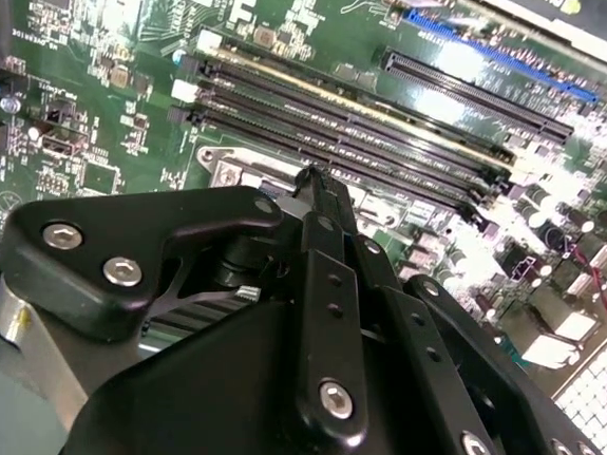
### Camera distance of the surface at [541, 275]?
22.0 cm

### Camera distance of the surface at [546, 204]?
20.4 cm

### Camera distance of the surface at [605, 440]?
19.7 cm

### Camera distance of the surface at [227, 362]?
7.2 cm

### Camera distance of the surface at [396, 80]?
18.1 cm

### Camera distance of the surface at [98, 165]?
19.5 cm

